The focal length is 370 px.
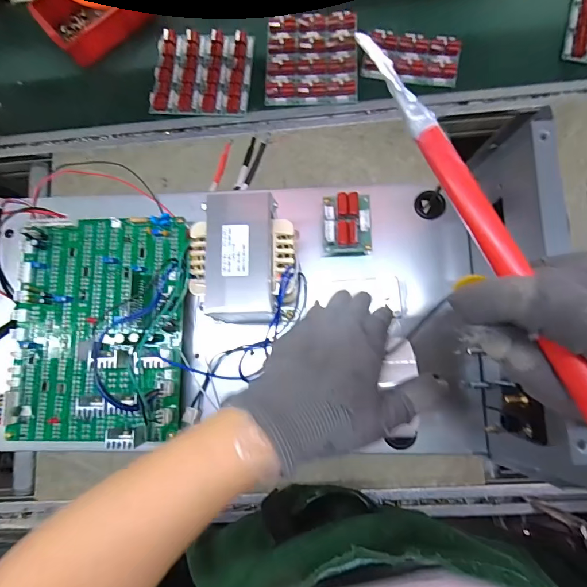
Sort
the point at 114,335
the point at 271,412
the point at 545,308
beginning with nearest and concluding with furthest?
the point at 545,308 < the point at 271,412 < the point at 114,335

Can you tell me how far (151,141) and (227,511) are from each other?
653 millimetres

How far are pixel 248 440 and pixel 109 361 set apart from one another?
0.183 meters

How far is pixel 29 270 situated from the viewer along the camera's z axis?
369 millimetres

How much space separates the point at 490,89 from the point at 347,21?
0.285 meters

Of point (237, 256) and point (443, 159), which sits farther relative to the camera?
point (237, 256)

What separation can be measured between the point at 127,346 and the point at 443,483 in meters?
0.503

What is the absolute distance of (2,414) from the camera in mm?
331

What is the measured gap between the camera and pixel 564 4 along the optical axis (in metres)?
0.669

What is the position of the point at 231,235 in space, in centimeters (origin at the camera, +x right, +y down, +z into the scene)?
(-4.9, -4.6, 29.4)

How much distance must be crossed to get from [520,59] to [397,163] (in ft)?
1.007

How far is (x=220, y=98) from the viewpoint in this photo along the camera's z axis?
68.3 centimetres

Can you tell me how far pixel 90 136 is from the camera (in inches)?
28.12

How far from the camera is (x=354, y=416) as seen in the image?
229 mm

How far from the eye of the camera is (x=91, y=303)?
0.359m

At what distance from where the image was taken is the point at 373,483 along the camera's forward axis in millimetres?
561

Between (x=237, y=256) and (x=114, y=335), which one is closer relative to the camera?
(x=237, y=256)

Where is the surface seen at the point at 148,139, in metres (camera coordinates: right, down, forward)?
(-0.270, -0.286, 0.695)

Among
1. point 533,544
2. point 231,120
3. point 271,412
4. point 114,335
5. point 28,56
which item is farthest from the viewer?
point 28,56

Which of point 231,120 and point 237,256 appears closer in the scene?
point 237,256

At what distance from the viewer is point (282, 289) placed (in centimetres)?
29.4

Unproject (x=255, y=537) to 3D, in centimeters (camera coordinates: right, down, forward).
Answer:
(-4.2, 26.8, 41.0)

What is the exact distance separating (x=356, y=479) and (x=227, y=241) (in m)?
0.443
